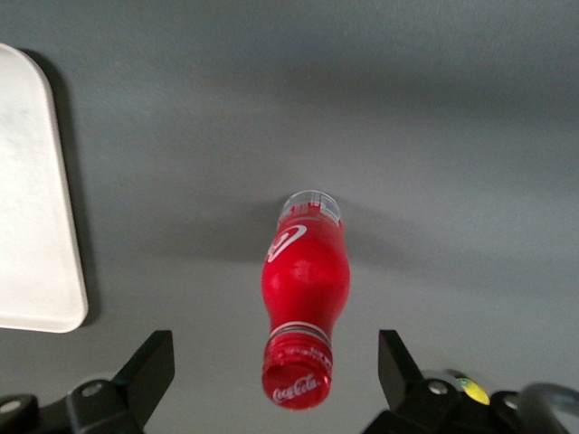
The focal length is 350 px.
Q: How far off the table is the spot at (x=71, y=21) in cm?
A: 0.0
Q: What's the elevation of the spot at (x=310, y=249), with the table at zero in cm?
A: 12.2
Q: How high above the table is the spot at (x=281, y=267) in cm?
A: 12.9
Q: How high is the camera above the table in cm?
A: 28.0
